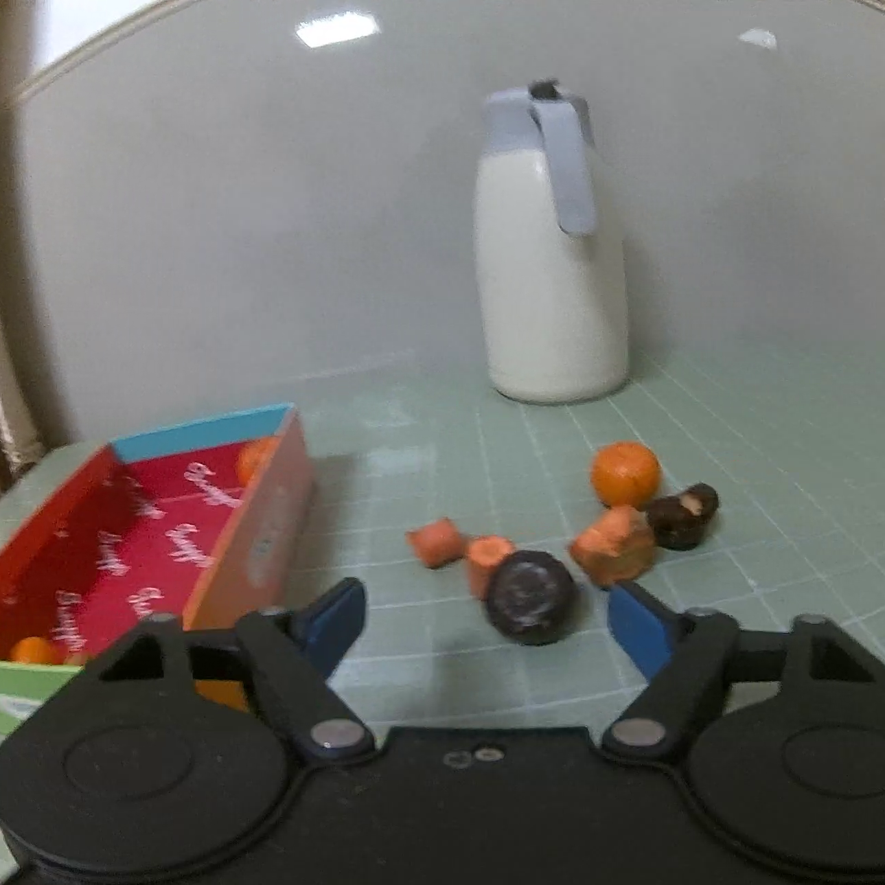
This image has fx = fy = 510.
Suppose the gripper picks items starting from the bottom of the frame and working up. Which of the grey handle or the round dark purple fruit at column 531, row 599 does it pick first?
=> The round dark purple fruit
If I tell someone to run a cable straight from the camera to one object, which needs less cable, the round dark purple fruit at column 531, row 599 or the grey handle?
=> The round dark purple fruit
